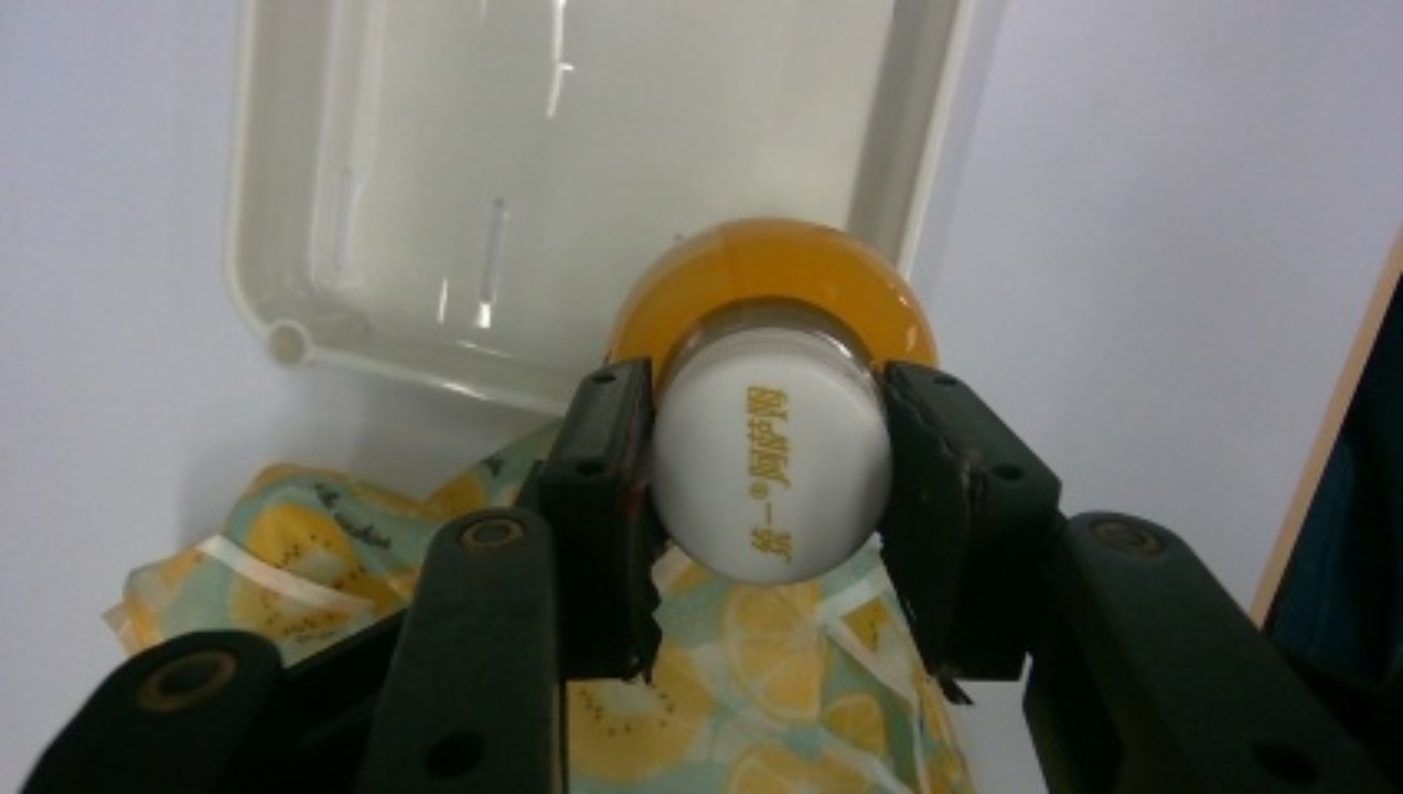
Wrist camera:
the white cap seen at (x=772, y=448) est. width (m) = 0.030
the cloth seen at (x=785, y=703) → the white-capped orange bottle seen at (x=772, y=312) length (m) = 0.133
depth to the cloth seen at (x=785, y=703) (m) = 0.198
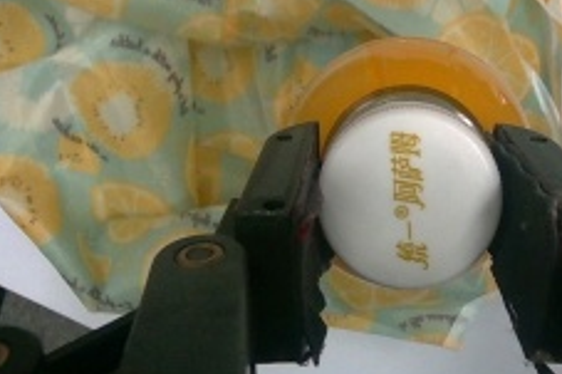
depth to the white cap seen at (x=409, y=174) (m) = 0.091
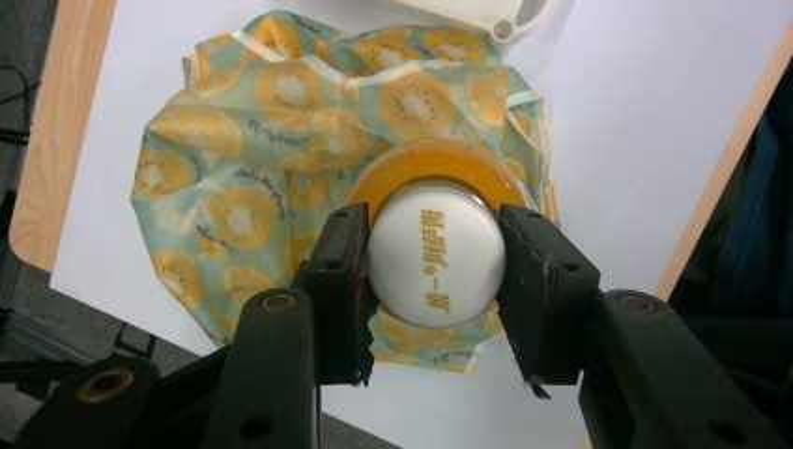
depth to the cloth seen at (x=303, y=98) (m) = 0.250
